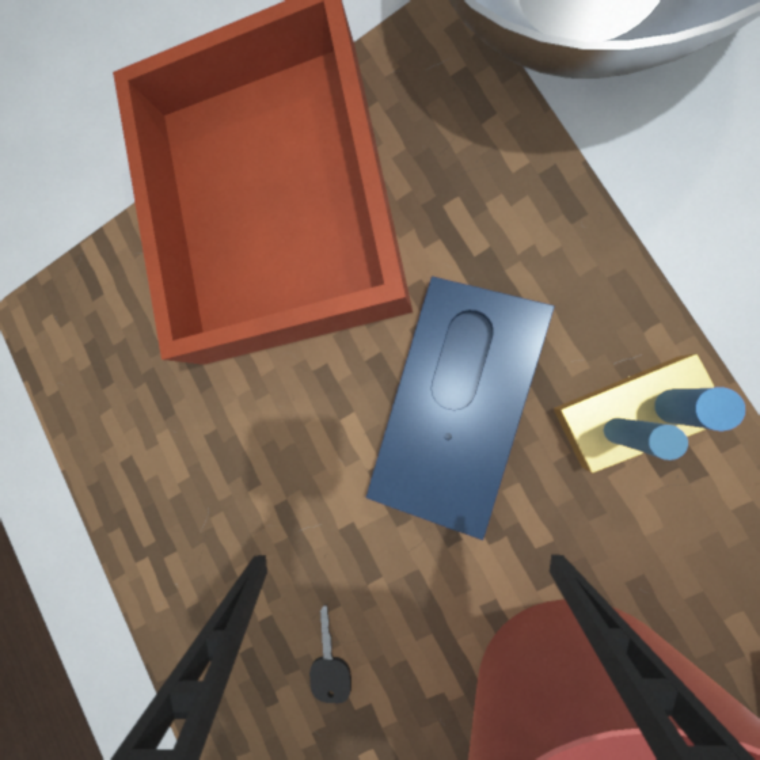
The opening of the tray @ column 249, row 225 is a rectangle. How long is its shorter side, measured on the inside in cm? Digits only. 12.0
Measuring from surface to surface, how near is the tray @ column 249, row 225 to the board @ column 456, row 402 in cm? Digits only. 0.6
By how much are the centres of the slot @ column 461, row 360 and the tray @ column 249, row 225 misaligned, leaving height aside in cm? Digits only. 14.9
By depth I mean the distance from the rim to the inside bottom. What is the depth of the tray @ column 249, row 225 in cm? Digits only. 2.9
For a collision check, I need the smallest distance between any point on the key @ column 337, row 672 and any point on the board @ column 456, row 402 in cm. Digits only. 7.0
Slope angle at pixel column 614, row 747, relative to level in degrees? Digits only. 0
